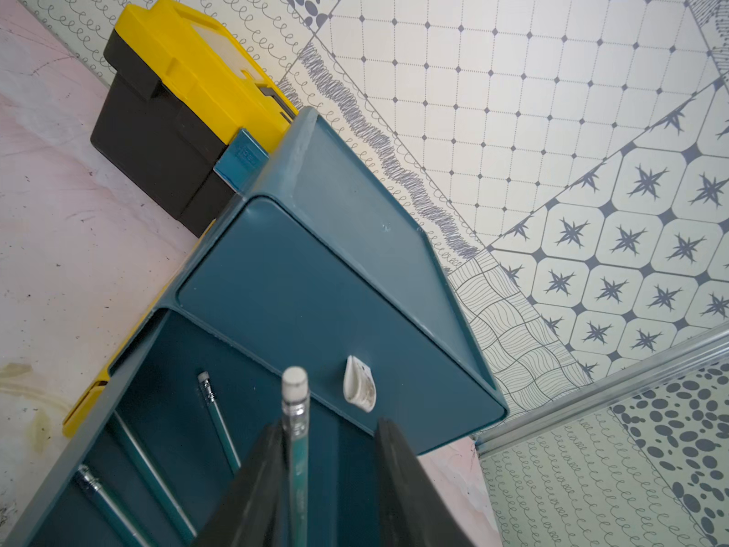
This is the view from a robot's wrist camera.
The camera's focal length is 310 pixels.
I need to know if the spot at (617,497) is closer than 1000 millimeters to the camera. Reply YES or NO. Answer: YES.
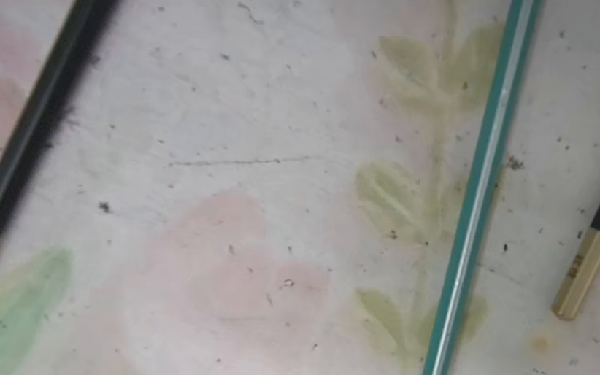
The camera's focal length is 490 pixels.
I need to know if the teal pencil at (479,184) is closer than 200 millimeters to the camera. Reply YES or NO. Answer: YES.
